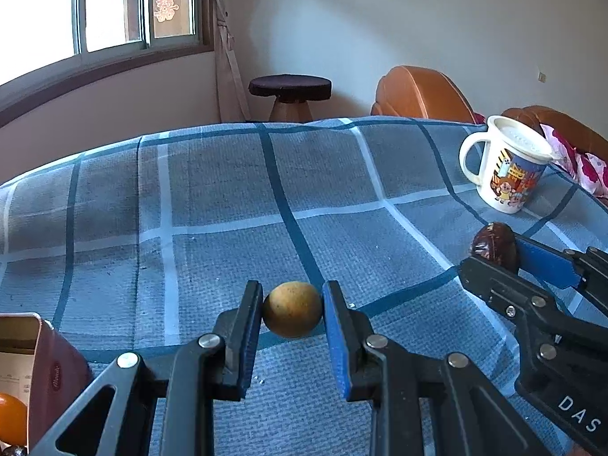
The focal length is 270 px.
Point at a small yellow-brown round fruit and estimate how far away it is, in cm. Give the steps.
Location: (292, 306)
Endpoints: (289, 338), (295, 280)
Size in the image = √((295 - 289)² + (338 - 280)²) = 58 px
Physical size ≈ 2.5 cm
Depth = focal length · physical size / size in the image = 270 · 2.5 / 58 = 11.6 cm
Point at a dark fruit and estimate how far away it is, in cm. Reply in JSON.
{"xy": [493, 244], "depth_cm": 10.8}
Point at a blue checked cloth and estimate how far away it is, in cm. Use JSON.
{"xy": [127, 244], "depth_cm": 20.6}
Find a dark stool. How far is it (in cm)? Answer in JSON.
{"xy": [290, 90], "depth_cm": 179.3}
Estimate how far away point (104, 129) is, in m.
1.080
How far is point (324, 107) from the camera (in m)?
2.351
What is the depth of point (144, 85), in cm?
128.3
